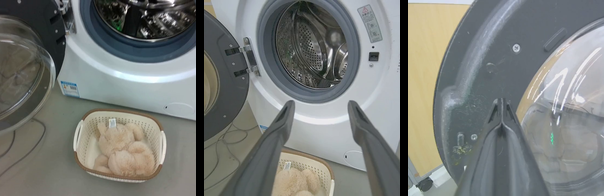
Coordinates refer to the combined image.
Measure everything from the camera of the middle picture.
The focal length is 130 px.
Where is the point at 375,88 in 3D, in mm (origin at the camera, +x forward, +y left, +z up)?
(338, -196, 25)

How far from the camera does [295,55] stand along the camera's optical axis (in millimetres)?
758

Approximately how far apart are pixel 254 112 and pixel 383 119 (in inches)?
21.29

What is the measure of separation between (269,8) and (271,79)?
0.756 ft

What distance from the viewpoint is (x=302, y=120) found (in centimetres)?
52.6

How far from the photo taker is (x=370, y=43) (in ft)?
0.965

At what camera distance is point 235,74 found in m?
0.481

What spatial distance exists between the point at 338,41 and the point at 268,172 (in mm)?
720

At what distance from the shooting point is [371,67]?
0.320m

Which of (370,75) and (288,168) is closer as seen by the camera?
(370,75)

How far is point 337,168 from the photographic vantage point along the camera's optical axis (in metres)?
0.569

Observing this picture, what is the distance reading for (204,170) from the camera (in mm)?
700

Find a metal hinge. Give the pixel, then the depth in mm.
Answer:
(250, 58), 499 mm

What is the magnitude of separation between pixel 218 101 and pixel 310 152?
0.413 meters

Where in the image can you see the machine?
(390, 90)

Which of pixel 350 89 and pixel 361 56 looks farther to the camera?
pixel 350 89

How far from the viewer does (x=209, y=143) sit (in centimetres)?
86.9

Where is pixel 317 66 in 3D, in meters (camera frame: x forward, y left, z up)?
(0.794, -0.094, 0.189)

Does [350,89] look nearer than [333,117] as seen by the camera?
Yes
